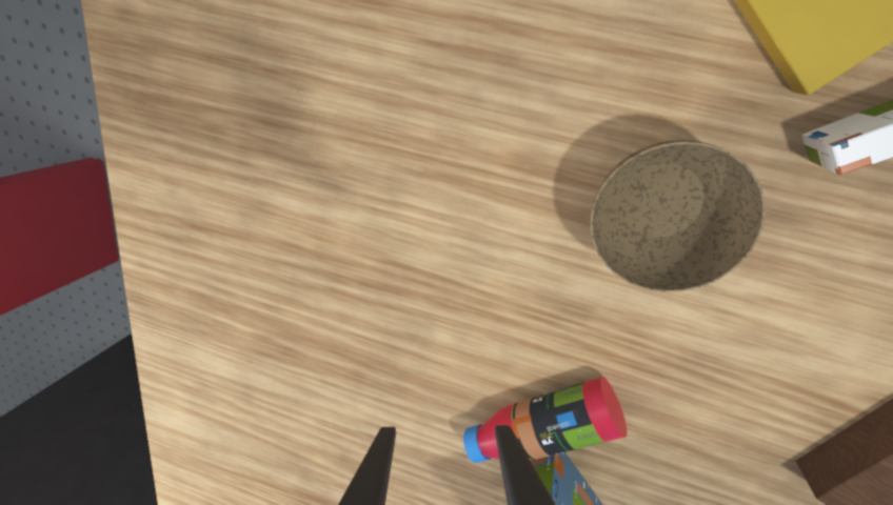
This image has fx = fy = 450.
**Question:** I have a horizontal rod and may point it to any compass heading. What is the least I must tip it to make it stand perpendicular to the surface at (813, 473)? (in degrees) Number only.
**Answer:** 0

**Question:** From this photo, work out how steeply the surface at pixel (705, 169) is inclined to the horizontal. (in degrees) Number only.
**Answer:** 47

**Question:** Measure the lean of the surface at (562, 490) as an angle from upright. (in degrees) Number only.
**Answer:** 0

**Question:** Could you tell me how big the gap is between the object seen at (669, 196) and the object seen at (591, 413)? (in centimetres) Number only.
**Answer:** 9.8

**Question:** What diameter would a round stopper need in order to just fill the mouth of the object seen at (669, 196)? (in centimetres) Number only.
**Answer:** 9.0

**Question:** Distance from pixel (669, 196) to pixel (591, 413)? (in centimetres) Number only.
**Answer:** 16.7

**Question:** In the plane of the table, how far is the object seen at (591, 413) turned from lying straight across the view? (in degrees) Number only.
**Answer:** 33

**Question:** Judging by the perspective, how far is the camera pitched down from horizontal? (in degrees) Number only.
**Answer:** 62

